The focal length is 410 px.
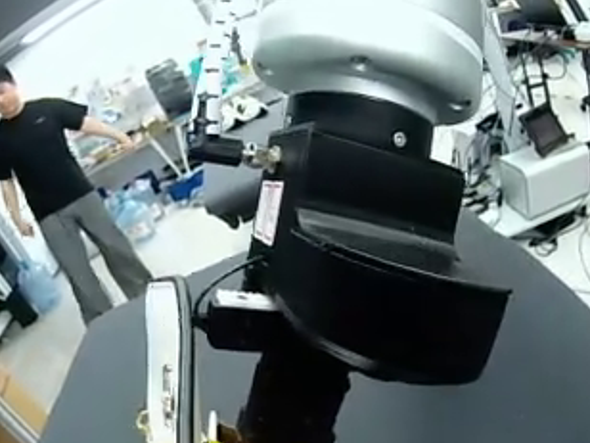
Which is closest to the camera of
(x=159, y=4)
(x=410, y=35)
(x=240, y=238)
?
(x=410, y=35)

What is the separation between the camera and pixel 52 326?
281.4 centimetres

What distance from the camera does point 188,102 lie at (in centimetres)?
446.1

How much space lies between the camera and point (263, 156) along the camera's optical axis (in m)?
0.154

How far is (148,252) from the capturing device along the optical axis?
3366 millimetres

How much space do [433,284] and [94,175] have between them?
4971 mm

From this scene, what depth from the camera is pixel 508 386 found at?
12.00 inches

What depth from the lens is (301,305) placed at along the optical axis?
0.114m

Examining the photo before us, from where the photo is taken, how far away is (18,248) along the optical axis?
3.331m

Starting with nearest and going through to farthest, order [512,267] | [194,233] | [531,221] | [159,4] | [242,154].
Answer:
[242,154] < [512,267] < [531,221] < [194,233] < [159,4]

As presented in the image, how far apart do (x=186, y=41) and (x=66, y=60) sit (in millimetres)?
1572

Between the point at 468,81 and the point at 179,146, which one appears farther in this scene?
the point at 179,146

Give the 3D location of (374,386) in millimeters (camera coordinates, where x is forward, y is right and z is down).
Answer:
(361, 82, 151)

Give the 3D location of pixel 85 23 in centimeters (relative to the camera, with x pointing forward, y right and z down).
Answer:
(426.7, -242.7, -267.2)

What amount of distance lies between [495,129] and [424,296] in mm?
2202

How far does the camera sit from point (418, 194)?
140mm

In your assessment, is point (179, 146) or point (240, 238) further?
point (179, 146)

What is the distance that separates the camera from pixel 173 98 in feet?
14.490

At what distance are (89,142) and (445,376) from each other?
529.3 centimetres

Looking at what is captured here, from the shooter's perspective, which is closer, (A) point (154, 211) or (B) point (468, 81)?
(B) point (468, 81)

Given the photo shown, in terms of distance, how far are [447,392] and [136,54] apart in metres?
5.174

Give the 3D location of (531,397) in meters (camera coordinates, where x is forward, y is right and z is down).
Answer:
(0.284, 0.215, 0.132)

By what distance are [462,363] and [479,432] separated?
245 millimetres
